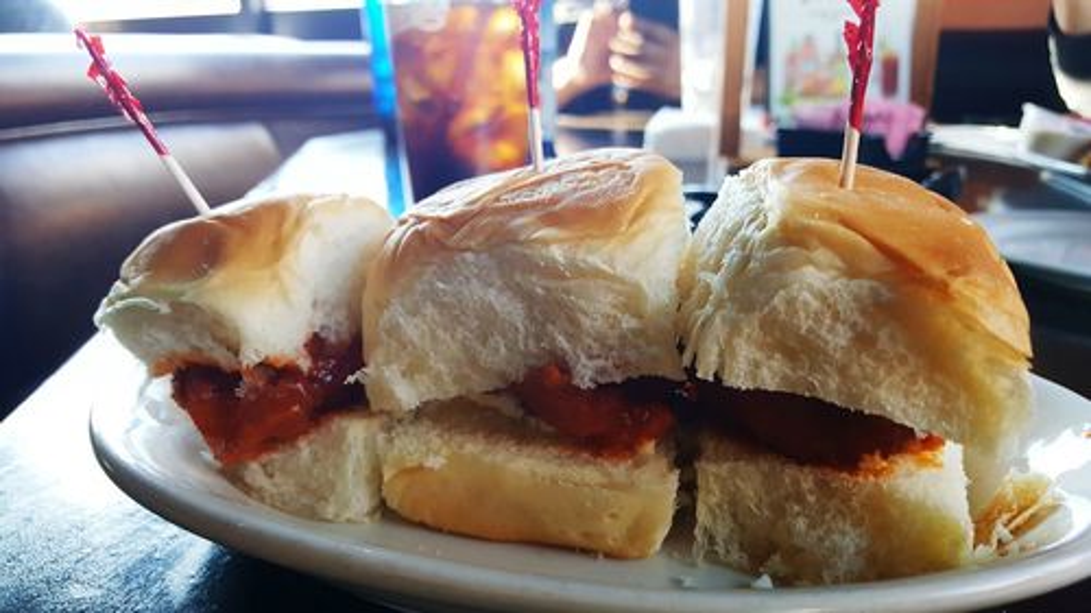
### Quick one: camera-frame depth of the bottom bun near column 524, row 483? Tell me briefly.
Looks like 25 cm.

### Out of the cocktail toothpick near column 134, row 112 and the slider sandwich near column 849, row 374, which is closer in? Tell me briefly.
The slider sandwich.

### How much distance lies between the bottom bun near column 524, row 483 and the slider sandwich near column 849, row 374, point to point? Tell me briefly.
Close to 7 cm.

